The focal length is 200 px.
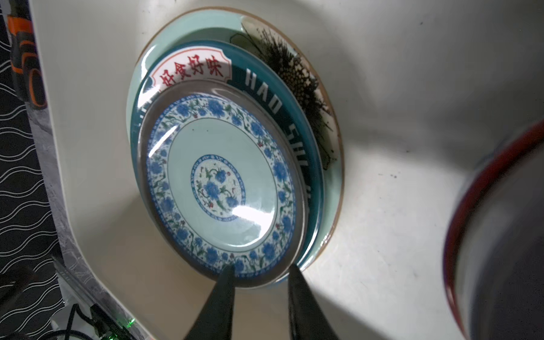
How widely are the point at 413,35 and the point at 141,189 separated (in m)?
0.226

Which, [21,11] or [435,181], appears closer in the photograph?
[435,181]

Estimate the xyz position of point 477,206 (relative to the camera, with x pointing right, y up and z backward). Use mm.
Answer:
(61, -10, -65)

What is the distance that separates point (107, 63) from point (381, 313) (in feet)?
0.902

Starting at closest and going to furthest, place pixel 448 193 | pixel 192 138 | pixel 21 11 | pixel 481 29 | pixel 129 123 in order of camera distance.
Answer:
pixel 481 29 → pixel 448 193 → pixel 192 138 → pixel 129 123 → pixel 21 11

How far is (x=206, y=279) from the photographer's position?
193mm

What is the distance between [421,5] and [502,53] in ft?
0.128

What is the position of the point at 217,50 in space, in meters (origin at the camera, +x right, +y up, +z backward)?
(-0.034, 0.070, -0.121)

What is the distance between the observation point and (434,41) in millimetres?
98

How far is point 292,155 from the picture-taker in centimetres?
11.9

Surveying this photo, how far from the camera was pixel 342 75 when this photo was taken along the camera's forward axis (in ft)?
0.391

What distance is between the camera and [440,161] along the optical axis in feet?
0.369

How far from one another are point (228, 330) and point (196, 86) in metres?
0.127

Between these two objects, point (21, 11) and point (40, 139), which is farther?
point (40, 139)

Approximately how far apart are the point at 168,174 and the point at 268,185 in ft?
0.324

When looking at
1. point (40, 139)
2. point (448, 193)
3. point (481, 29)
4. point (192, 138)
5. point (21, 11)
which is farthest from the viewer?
point (40, 139)

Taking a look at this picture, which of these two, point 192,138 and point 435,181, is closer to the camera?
point 435,181

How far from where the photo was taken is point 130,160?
206 mm

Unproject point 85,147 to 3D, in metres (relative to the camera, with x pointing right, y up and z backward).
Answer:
(-0.161, 0.018, -0.166)

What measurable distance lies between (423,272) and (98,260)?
262mm

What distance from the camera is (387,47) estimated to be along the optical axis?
106mm

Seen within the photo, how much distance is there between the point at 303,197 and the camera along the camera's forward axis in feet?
0.398

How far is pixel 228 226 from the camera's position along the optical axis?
16.9 centimetres
